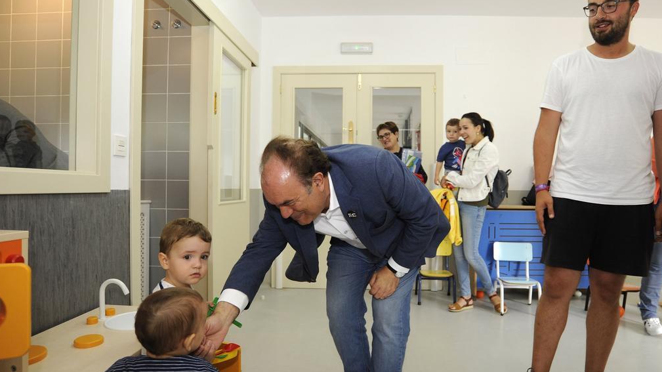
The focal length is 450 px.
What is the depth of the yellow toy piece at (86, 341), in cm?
124.6
